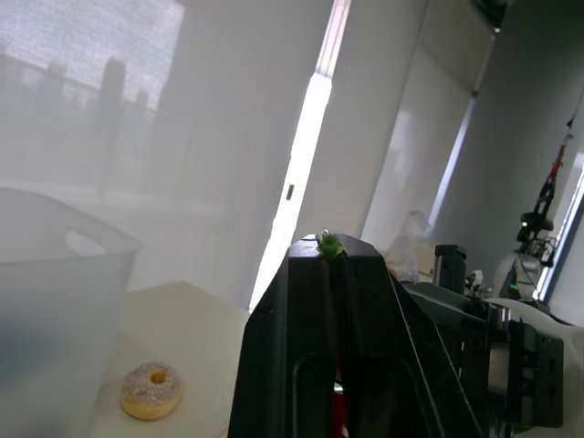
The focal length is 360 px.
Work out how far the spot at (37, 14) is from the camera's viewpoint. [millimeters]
About 609 millimeters
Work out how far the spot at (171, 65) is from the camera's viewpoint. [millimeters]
About 838 millimeters
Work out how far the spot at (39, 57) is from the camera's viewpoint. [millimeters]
About 631 millimeters
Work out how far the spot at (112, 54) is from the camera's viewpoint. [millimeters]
About 729 millimeters
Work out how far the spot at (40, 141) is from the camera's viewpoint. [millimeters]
About 669 millimeters
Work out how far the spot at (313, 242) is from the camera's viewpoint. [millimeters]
About 84 millimeters
